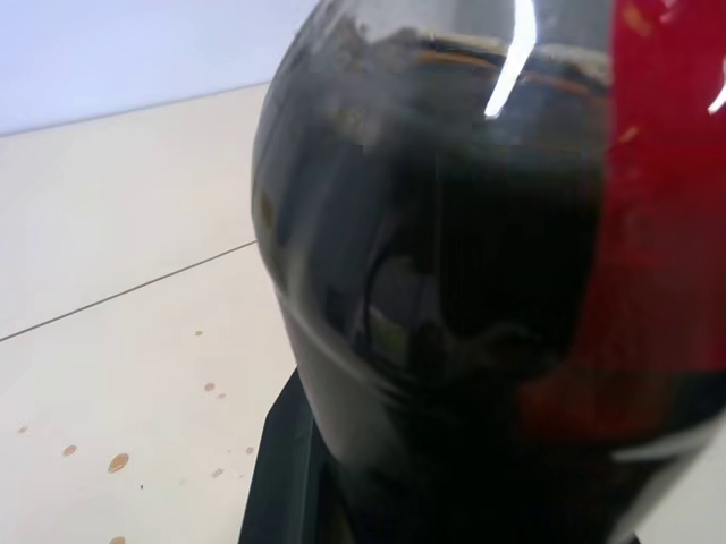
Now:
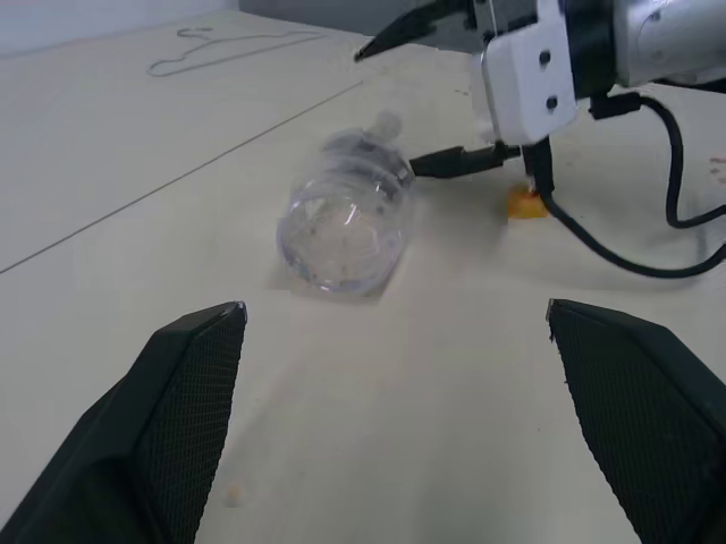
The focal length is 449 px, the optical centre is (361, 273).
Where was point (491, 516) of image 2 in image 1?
out of view
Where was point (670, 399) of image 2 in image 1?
on the gripper
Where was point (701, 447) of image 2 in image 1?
on the gripper
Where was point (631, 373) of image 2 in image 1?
on the gripper
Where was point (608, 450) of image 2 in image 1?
on the gripper
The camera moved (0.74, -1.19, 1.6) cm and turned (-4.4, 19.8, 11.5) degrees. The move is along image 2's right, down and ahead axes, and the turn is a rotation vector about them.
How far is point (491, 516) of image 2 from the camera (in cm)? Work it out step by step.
Same point in image 1: out of view, so can't triangulate
Depth ≈ 14.5 cm
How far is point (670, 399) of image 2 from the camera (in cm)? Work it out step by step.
Same point in image 1: it moves with the camera, so can't triangulate
Depth ≈ 6.5 cm
